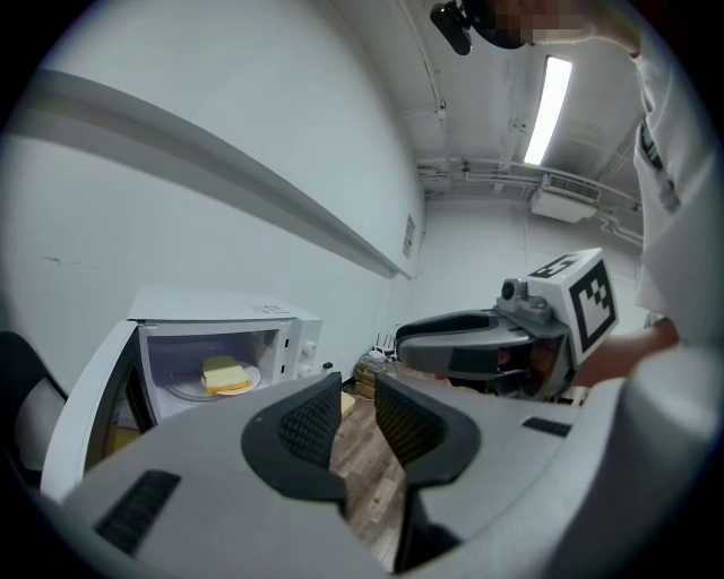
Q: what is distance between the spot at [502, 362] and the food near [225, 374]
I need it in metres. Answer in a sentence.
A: The 3D distance between the spot at [502, 362] and the food near [225, 374] comes to 0.532 m.
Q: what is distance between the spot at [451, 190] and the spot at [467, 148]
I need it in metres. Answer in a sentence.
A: The 3D distance between the spot at [451, 190] and the spot at [467, 148] comes to 0.987 m.
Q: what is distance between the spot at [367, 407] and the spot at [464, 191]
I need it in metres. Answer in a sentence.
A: The 3D distance between the spot at [367, 407] and the spot at [464, 191] comes to 3.690 m.
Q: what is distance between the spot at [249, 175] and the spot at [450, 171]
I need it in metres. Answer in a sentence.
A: The 3D distance between the spot at [249, 175] and the spot at [450, 171] comes to 2.769 m.
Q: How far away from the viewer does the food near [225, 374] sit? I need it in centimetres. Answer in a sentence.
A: From the viewpoint of this photo, the food near [225, 374] is 33.6 cm away.
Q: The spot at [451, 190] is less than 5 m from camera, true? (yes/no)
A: Yes
